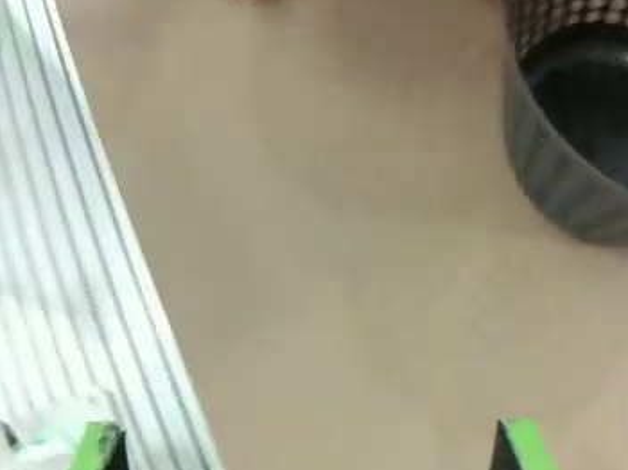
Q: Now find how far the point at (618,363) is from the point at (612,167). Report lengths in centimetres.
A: 17.1
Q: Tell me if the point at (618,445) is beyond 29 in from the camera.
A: no
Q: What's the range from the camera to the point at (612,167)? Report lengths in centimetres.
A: 53.6
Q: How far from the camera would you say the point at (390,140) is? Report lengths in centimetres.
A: 56.8
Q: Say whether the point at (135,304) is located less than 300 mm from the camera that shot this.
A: no
